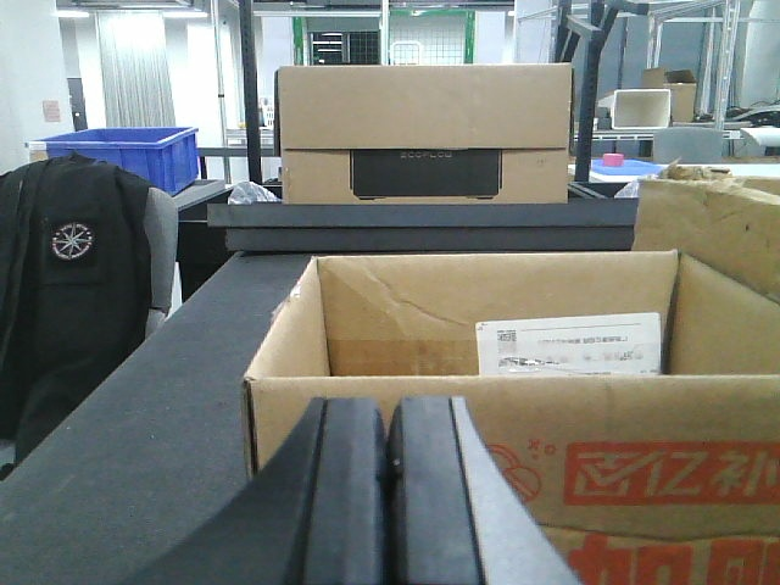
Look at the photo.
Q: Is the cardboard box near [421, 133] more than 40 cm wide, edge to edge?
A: no
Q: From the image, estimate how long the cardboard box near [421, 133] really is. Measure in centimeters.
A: 46.8
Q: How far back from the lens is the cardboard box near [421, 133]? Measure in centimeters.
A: 96.8
